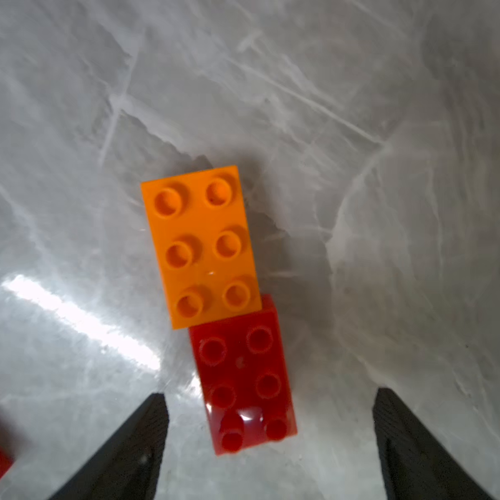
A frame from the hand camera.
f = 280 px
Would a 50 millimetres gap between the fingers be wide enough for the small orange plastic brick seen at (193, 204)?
Yep

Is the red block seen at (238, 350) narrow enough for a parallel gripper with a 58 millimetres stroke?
Yep

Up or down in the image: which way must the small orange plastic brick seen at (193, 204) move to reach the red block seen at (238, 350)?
down

